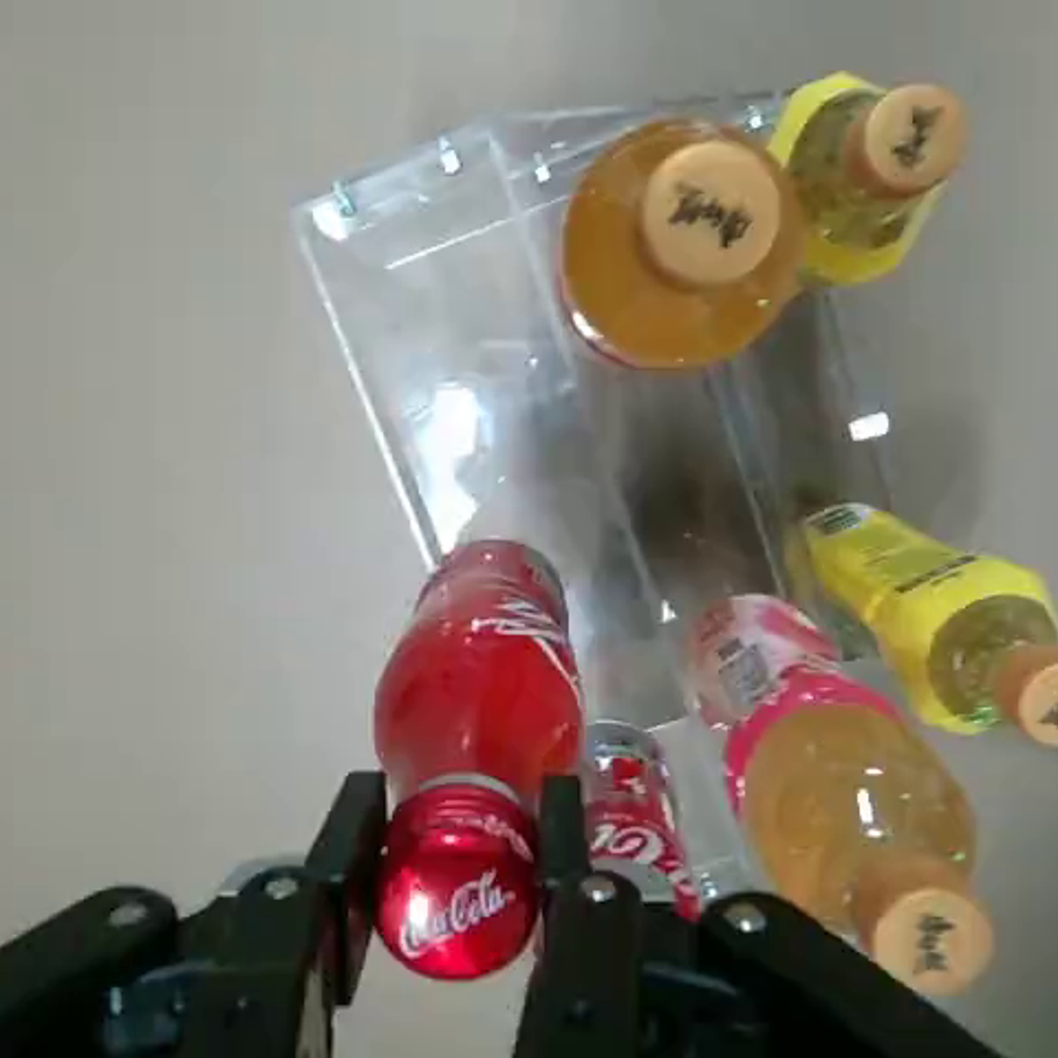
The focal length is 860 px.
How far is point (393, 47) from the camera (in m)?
0.45
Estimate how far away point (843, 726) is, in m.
0.27
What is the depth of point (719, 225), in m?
0.18
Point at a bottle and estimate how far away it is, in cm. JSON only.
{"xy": [479, 688], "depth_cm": 17.8}
